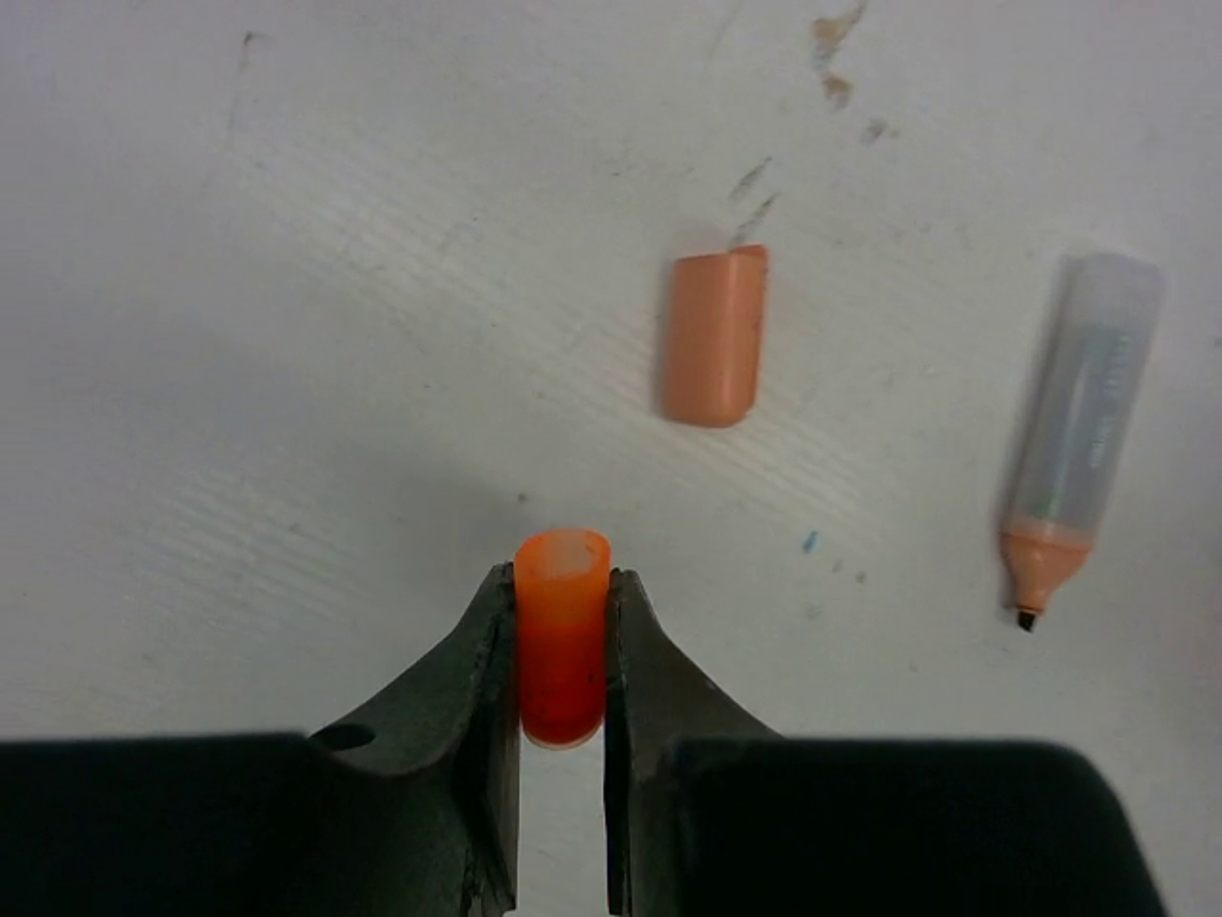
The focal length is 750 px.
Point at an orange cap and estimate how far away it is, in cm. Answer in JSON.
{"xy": [562, 564], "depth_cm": 12.8}
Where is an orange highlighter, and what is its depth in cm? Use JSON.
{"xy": [1114, 295], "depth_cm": 19.1}
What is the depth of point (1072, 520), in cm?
19.5
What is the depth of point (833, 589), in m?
0.201
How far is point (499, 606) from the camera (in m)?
0.121
